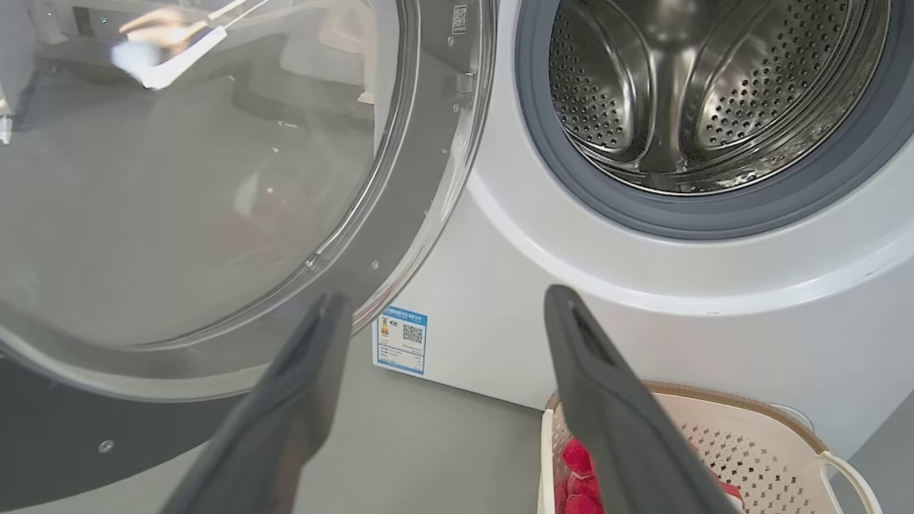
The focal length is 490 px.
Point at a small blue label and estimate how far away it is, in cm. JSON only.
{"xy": [403, 324], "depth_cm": 59.0}
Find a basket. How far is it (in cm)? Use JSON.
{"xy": [755, 444], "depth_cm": 50.8}
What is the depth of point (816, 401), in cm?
49.1
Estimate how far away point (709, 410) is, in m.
0.511
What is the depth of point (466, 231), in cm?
49.0
